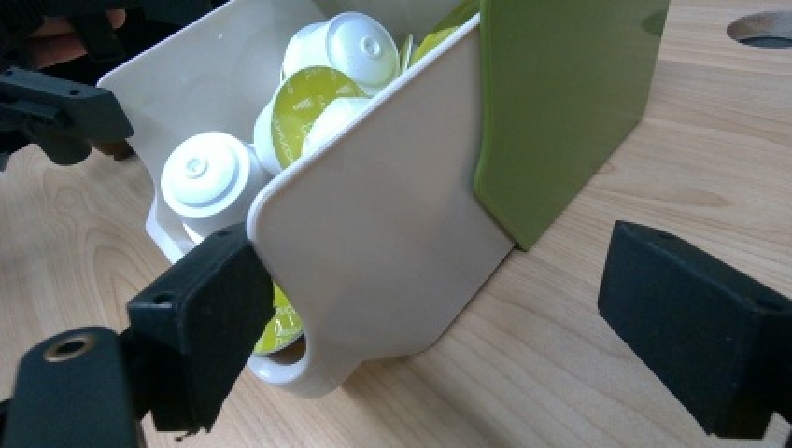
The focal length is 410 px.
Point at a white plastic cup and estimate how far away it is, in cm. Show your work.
Position in the image: (213, 180)
Edges: (172, 208), (255, 155)
Span in pixels = sqrt((255 - 172)**2 + (208 - 155)**2) = 98 px
Physical span ~ 3.6 cm
Distance = focal length * physical span / span in pixels = 410 * 3.6 / 98 = 15.1 cm
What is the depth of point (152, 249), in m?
0.26
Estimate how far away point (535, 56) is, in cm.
12.4
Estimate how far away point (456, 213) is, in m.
0.14
